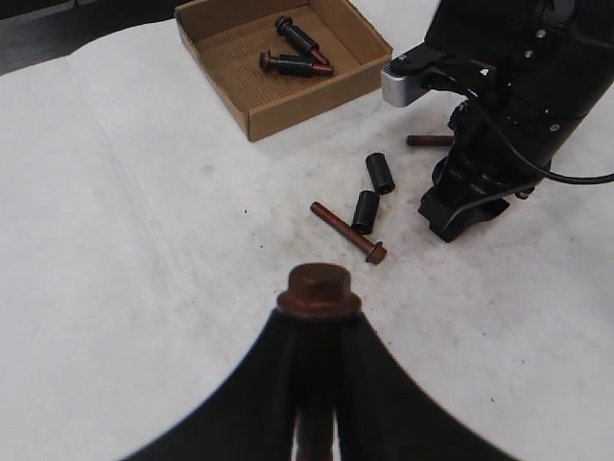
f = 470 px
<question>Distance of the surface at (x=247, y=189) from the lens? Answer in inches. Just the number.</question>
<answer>16.0</answer>
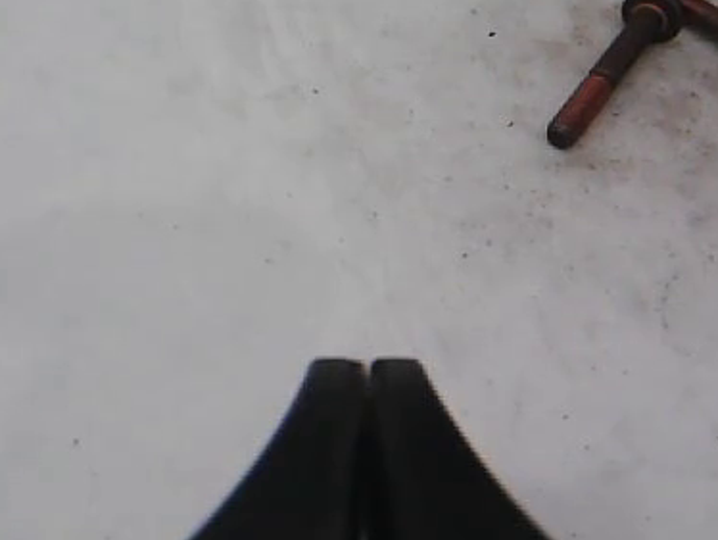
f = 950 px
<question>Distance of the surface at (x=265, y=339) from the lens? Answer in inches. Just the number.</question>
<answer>9.0</answer>
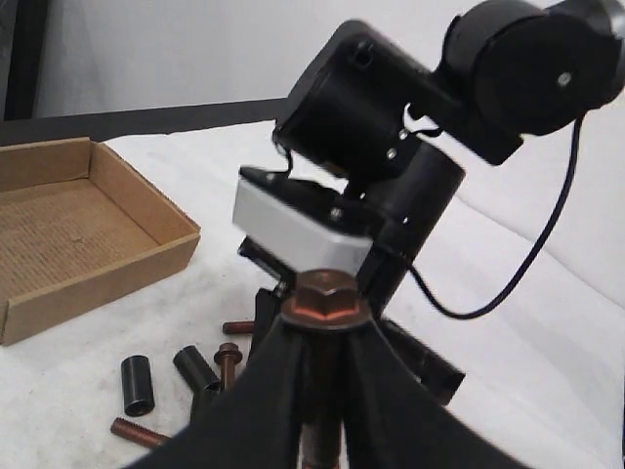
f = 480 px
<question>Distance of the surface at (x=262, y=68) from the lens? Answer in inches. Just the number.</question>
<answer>38.0</answer>
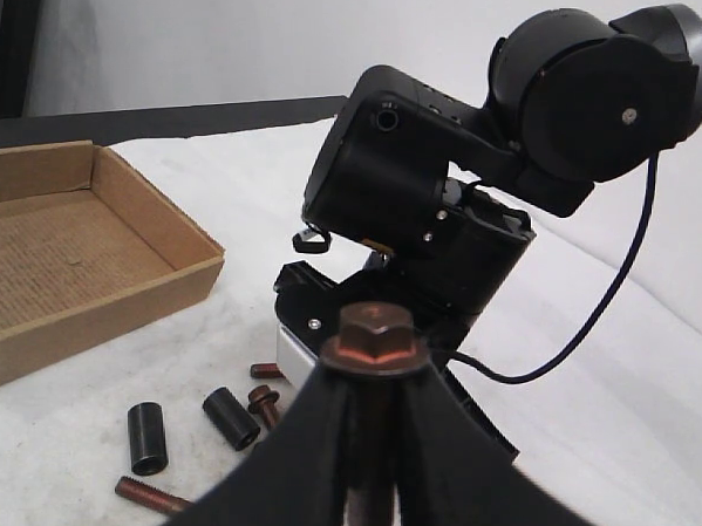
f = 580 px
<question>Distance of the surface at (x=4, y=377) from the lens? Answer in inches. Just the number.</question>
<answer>12.2</answer>
